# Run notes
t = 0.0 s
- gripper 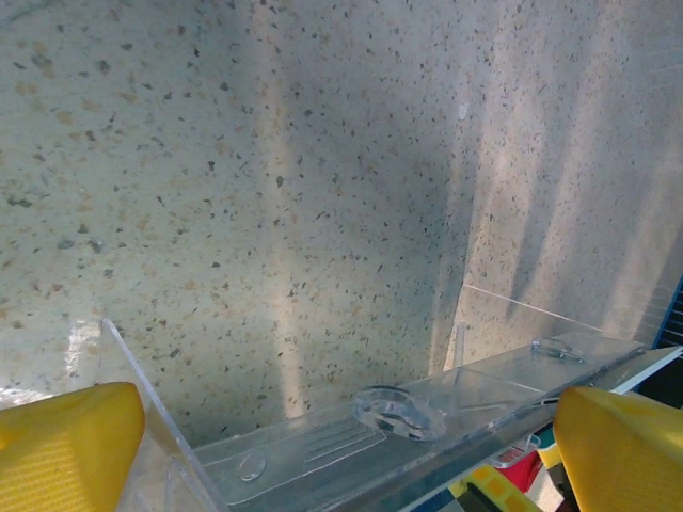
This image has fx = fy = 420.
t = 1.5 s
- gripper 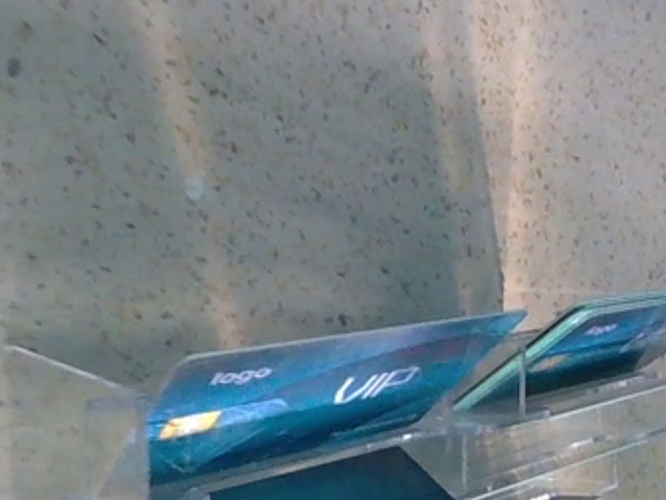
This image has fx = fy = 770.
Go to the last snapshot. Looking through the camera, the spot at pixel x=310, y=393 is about 162mm away.
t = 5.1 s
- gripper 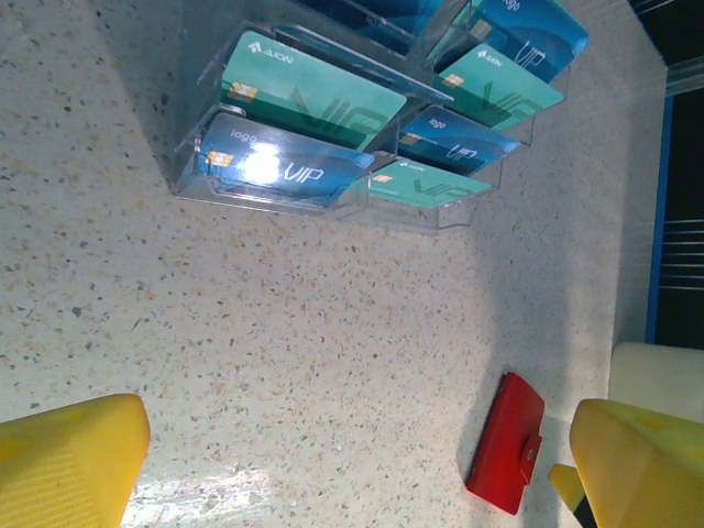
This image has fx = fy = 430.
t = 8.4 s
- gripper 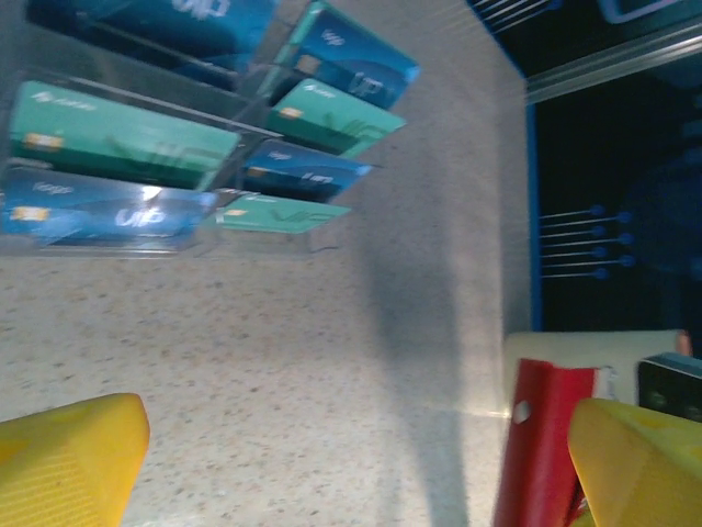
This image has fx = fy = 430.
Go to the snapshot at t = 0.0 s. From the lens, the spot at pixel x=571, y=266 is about 366mm away.
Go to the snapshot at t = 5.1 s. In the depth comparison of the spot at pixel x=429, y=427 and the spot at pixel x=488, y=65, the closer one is the spot at pixel x=488, y=65.
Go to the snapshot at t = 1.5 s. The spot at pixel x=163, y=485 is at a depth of 164mm.
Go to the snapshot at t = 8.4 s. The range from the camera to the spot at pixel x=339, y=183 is 284mm.
